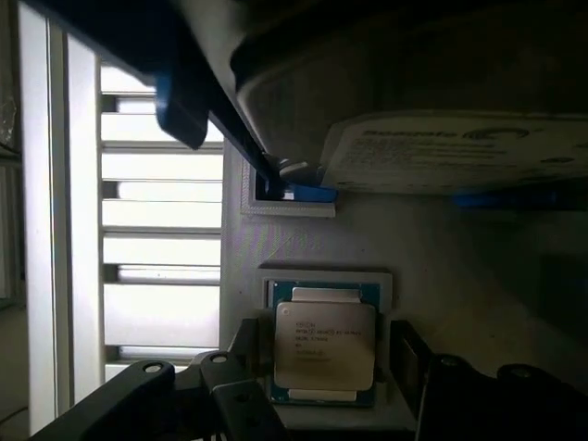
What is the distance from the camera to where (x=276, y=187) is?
14.3 cm

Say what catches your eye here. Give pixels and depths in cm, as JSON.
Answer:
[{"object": "cpu", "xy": [324, 341], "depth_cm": 15.1}]

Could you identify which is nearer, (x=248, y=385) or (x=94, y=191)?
(x=248, y=385)

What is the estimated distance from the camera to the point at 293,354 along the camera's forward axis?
151 mm

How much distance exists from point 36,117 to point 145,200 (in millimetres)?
63

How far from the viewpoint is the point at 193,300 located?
174 mm

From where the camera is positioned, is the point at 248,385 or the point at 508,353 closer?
the point at 248,385

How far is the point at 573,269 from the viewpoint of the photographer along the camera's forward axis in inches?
6.32

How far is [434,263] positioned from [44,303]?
7.26 inches

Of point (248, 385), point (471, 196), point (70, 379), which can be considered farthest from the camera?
point (70, 379)

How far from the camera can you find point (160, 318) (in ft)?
0.574

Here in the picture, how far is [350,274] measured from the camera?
15.5 cm

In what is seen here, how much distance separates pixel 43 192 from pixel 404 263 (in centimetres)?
17.1

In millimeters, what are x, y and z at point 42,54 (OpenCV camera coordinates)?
(-117, -77, 168)

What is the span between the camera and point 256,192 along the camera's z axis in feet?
0.415

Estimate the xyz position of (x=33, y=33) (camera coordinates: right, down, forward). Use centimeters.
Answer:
(-12.0, -8.6, 16.7)

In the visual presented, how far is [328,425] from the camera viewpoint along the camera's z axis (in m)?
0.167
